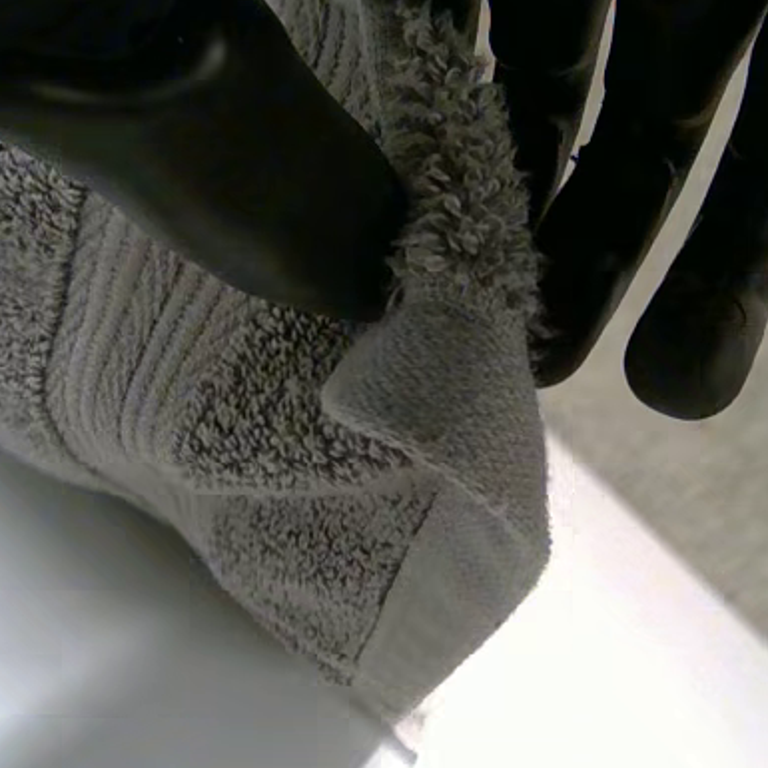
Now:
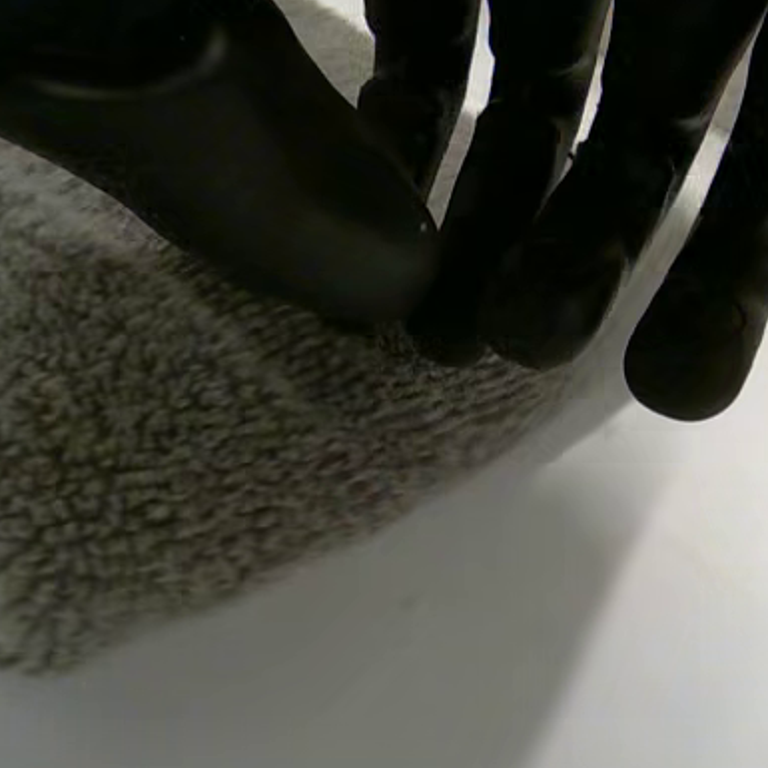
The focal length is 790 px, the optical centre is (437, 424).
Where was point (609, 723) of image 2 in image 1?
out of view
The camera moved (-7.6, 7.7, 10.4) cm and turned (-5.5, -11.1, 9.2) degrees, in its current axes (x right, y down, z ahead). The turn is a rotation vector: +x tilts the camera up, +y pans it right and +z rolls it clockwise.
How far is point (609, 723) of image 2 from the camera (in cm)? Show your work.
Same point in image 1: out of view, so can't triangulate
Depth ≈ 13.5 cm
